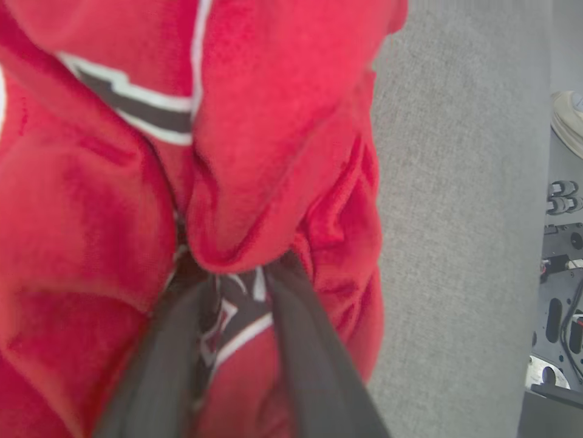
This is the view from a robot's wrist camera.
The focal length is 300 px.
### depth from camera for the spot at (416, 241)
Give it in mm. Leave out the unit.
126

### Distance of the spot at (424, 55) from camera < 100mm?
No.

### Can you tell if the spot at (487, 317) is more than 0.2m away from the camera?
No.

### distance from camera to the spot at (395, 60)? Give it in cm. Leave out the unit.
13.3

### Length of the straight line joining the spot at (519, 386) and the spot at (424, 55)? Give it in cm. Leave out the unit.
15.6

